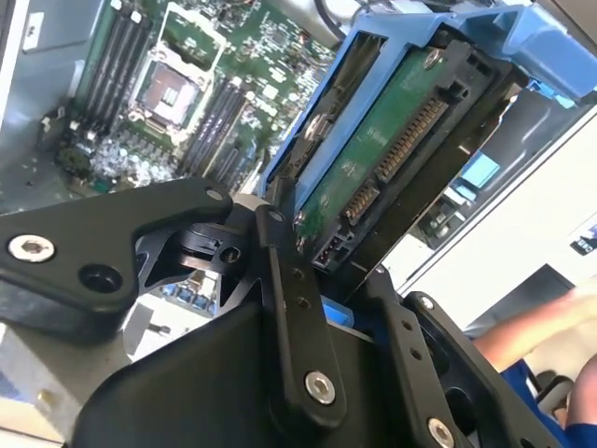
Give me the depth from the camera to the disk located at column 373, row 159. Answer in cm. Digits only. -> 10.2
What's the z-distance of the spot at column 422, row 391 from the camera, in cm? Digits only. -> 7.3
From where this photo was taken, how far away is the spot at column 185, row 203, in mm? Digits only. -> 92
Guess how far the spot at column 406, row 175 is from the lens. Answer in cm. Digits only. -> 9.8
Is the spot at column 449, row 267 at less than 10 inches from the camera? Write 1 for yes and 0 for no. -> 0
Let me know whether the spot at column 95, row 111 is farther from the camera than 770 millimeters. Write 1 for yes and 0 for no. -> 0
